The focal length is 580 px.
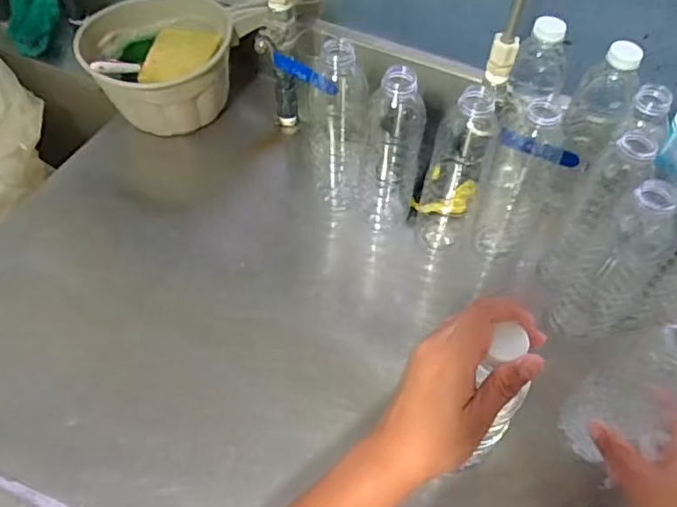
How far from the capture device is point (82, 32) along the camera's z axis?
712 mm

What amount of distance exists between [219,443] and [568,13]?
1.978 ft

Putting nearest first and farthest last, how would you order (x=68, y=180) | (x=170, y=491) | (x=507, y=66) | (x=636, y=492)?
(x=636, y=492) → (x=170, y=491) → (x=507, y=66) → (x=68, y=180)

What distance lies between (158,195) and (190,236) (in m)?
0.092

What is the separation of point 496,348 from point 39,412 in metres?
0.428

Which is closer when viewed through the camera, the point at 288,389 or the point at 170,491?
the point at 170,491

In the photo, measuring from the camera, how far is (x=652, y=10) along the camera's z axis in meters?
0.619

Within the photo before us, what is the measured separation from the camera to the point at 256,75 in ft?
2.755

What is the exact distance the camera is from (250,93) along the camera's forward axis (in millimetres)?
832

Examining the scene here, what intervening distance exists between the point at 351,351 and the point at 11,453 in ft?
1.029

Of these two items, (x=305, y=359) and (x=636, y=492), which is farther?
(x=305, y=359)

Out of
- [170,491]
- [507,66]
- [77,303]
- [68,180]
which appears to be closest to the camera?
[170,491]

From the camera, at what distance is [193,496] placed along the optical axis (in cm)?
50.4

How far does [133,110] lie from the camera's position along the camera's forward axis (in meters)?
0.703

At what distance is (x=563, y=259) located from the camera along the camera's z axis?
1.947ft

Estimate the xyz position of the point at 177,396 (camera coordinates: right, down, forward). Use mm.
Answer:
(-154, 138, 569)

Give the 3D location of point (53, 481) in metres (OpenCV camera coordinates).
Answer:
(-0.242, 0.194, 0.511)

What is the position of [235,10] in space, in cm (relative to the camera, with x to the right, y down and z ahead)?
(-12.5, -29.8, 72.2)

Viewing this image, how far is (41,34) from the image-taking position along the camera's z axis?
0.847 meters

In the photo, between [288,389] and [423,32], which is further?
[423,32]

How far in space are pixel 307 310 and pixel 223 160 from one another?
0.264 m

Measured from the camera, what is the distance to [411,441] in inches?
13.74

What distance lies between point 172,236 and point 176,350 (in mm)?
147
